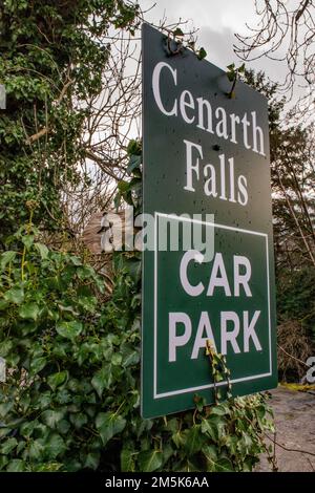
Input: Which object has the greater depth, the spot at pixel (158,346) or the green leaf @ (109,425)?
Output: The green leaf @ (109,425).
Input: The spot at pixel (111,320) closer than the spot at pixel (235,420)?
Output: No.
Input: How far is the spot at pixel (264,366) from where the picture was taken?
Output: 5.3 feet.
